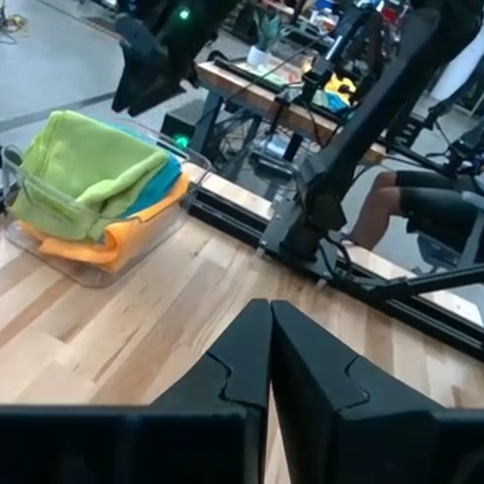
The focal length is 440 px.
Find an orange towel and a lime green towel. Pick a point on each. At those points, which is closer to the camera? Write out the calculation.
Orange towel: at (133, 233), depth ≈ 47.5 cm
Lime green towel: at (89, 160), depth ≈ 53.8 cm
Compare the depths: 47.5 < 53.8
Closer: orange towel
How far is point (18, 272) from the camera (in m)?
0.47
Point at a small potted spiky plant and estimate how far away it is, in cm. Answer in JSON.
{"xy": [258, 54], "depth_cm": 200.7}
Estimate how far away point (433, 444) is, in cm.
3.6
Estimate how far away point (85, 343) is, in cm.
43.2
